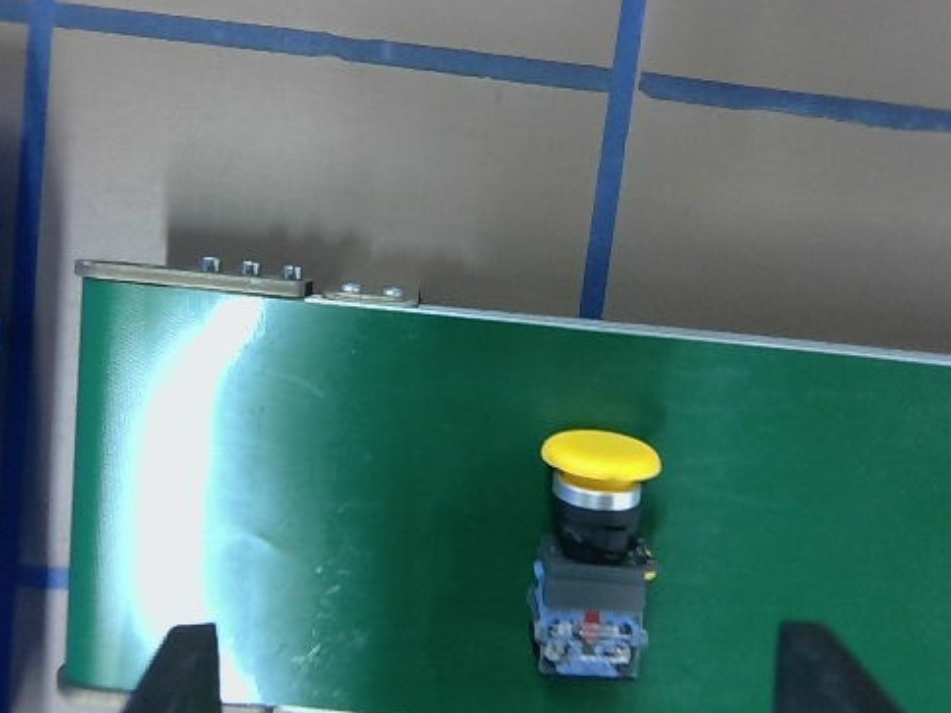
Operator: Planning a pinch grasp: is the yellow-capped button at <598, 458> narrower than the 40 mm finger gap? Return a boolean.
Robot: True
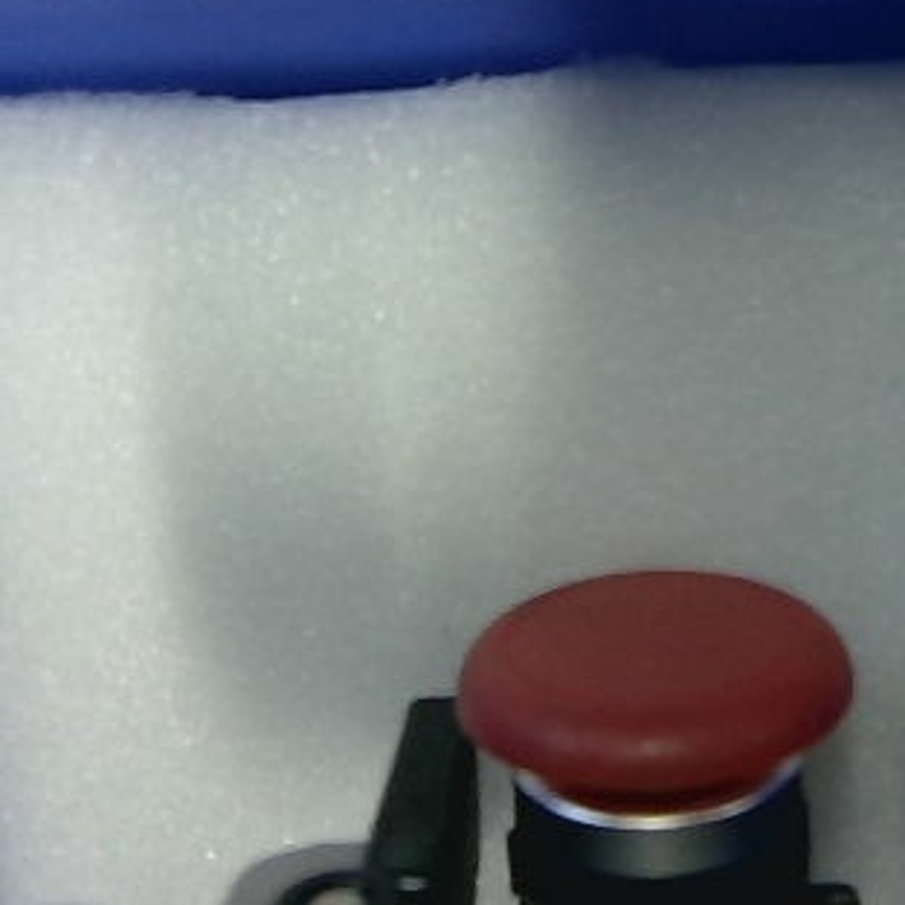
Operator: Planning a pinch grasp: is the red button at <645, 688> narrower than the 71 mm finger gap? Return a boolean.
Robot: True
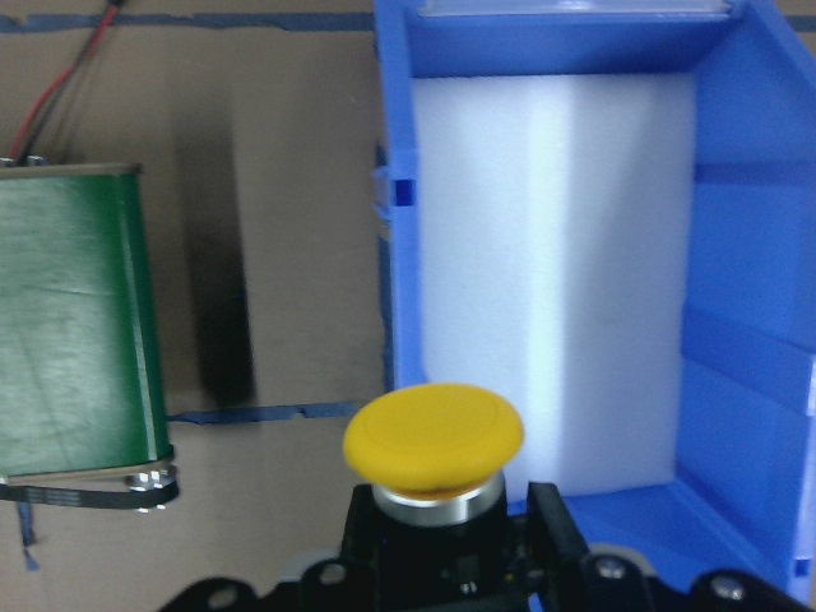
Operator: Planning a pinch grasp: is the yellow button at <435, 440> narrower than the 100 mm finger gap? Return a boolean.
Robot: True
